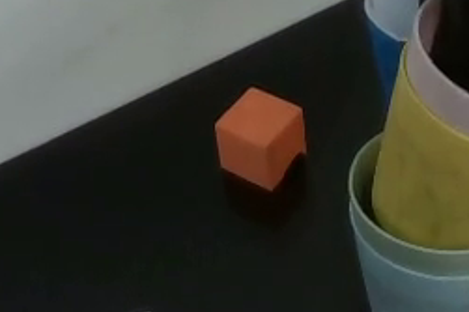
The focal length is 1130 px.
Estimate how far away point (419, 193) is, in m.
0.452
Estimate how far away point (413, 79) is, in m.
0.417
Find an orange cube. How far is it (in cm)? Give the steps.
Location: (260, 137)
Opposite edges: (241, 180), (280, 97)
Apparent size = sqrt((280 - 241)^2 + (180 - 97)^2) = 92 px
True size: about 5.4 cm
Depth = focal length * true size / apparent size = 1130 * 5.4 / 92 = 66.3 cm
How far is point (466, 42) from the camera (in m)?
0.393
